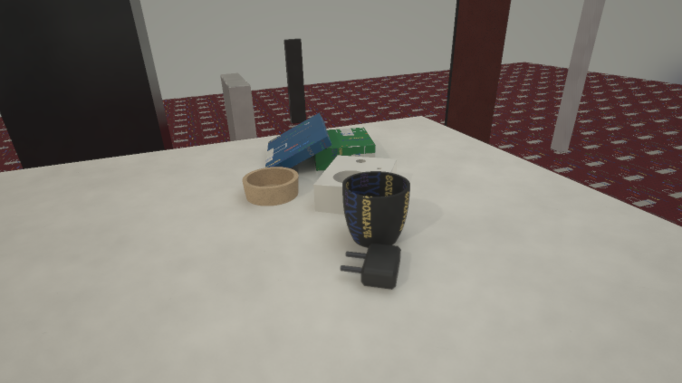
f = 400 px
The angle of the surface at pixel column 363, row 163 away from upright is 86 degrees.
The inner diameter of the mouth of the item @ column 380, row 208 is 5.0 centimeters.
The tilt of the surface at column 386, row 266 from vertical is 88 degrees.
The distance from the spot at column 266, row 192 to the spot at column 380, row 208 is 14.0 centimeters.
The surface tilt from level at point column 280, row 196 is 85 degrees.
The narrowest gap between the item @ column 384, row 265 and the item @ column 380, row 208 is 0.9 centimeters.
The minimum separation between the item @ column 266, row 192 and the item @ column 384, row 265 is 12.2 centimeters.
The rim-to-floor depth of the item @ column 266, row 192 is 1.8 centimeters.
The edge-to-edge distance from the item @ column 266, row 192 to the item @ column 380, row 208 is 8.3 centimeters.
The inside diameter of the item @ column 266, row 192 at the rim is 5.0 centimeters.
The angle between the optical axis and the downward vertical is 65 degrees.
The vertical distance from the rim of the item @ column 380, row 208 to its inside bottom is 4.6 centimeters.
